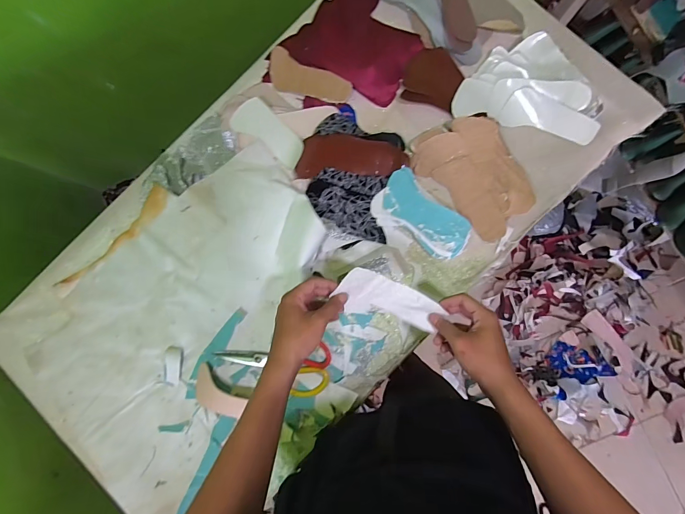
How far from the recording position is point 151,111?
3.801ft

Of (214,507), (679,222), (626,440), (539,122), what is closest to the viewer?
(214,507)

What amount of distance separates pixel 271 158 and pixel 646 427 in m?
1.64

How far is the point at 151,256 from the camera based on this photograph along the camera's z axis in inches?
25.88

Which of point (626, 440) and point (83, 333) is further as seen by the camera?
point (626, 440)

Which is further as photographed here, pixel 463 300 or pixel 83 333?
pixel 83 333

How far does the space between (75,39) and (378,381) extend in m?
1.16

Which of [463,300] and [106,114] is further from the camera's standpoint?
[106,114]

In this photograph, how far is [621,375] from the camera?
129.6 centimetres

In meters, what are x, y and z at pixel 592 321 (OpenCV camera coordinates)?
(0.958, 0.249, 1.321)

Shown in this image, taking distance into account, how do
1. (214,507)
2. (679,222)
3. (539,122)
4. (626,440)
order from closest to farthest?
(214,507)
(539,122)
(679,222)
(626,440)

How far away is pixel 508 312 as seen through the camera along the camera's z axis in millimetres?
1345

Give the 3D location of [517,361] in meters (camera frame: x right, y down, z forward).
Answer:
(0.660, 0.396, 1.301)

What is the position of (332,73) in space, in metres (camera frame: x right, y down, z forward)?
(-0.018, -0.341, 0.639)

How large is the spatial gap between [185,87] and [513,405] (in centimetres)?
132.5

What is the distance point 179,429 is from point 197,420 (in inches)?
1.52

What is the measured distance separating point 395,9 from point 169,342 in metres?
0.76

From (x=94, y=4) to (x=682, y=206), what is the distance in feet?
5.81

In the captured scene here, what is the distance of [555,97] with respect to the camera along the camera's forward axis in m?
0.60

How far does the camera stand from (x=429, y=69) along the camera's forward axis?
2.107ft

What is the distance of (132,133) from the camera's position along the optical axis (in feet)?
3.80

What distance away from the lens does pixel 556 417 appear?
1.29 m

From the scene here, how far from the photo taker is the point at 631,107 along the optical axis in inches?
24.36
